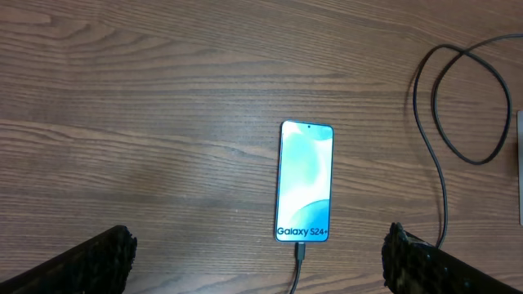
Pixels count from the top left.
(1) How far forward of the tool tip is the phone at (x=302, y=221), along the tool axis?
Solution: About 198 mm
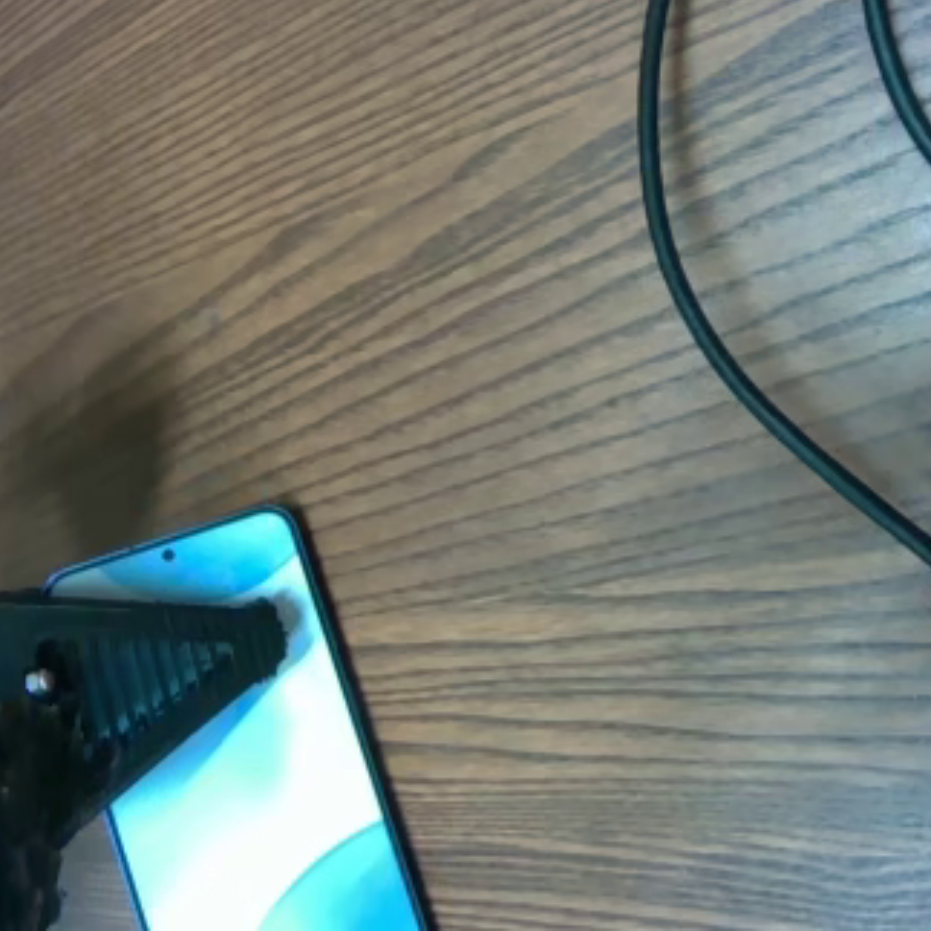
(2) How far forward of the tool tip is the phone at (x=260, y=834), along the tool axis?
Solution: About 148 mm
